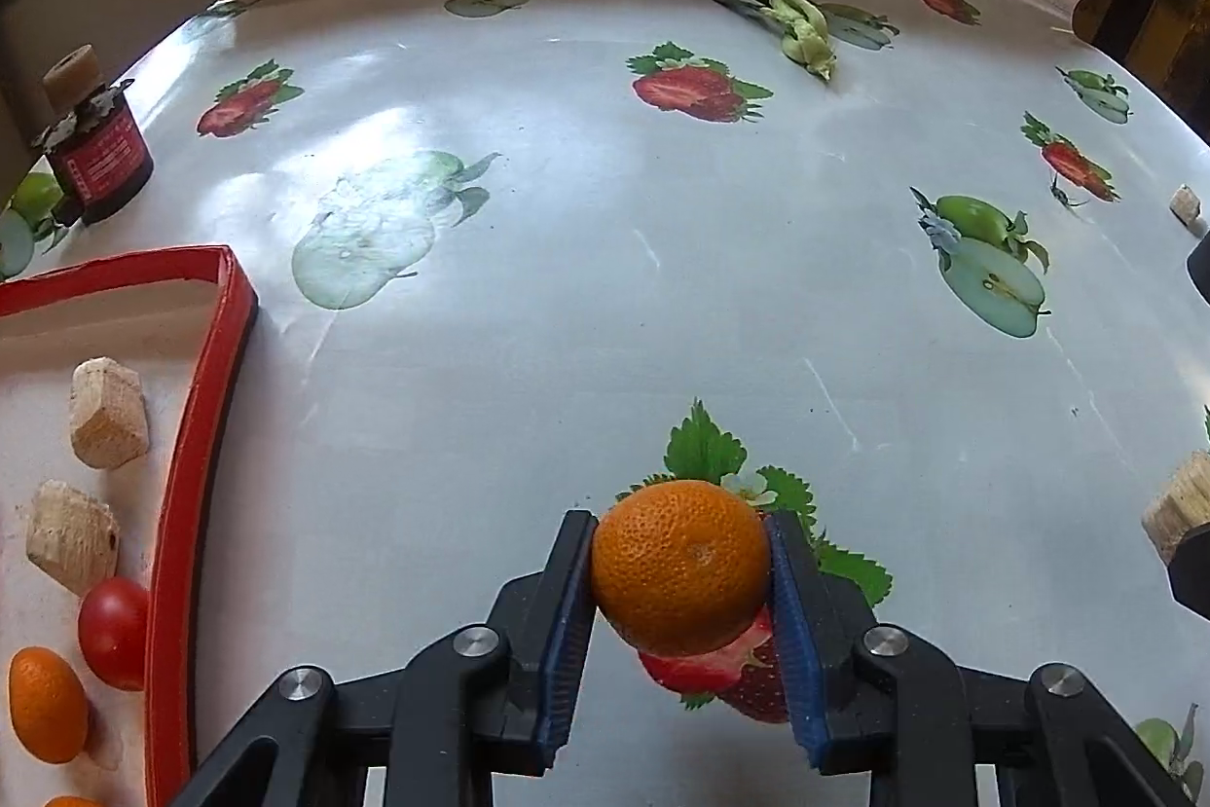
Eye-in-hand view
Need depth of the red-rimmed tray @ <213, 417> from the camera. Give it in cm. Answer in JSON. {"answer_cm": 14.4}
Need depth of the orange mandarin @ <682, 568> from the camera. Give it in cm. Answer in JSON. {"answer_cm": 10.0}
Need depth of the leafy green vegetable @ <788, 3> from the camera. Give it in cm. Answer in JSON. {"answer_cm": 34.4}
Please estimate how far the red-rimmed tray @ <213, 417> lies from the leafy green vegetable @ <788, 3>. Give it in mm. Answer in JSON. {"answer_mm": 395}
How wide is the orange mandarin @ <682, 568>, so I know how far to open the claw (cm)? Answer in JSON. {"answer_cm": 3.3}
